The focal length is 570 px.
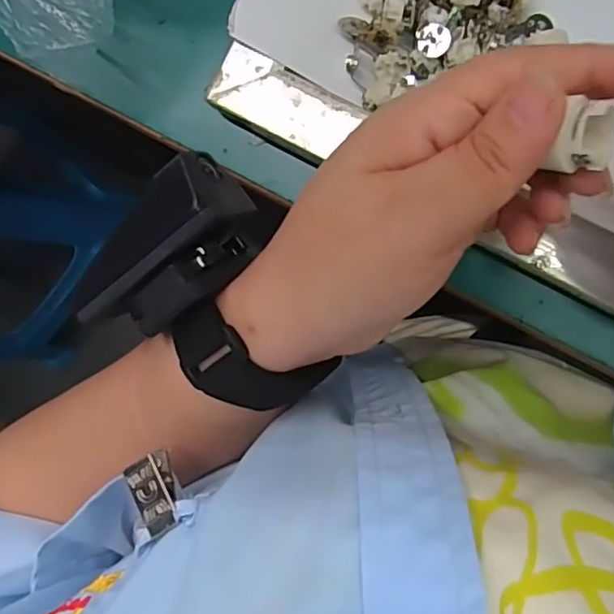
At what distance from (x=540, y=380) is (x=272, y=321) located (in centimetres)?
16.2

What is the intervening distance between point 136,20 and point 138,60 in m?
0.019

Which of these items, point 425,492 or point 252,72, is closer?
point 425,492

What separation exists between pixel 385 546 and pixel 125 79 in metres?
0.269

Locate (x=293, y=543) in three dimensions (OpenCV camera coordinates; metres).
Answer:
(-0.003, 0.063, 0.157)

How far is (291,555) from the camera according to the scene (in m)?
0.154

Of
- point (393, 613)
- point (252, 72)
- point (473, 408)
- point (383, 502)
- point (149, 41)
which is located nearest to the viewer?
point (393, 613)

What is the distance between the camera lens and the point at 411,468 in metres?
0.172

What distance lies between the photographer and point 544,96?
14.3cm

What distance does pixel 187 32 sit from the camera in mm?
315

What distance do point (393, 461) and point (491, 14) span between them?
0.677 ft

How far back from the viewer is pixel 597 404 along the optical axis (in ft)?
0.886

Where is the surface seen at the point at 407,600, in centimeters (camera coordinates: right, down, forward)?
(2.5, 7.1, 14.1)

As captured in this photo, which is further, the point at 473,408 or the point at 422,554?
the point at 473,408

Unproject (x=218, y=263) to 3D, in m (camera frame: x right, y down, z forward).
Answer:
(-0.030, -0.015, 0.195)

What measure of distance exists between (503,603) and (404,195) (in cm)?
10.8

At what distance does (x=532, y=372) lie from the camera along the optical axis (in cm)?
28.3

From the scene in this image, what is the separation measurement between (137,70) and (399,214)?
219 millimetres

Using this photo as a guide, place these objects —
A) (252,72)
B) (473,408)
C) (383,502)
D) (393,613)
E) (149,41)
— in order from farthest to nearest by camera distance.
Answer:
(149,41)
(252,72)
(473,408)
(383,502)
(393,613)

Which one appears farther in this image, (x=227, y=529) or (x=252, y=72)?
(x=252, y=72)

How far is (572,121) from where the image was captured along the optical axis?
152 millimetres

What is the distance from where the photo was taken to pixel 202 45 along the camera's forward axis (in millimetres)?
321

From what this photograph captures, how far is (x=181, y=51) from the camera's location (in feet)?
1.042
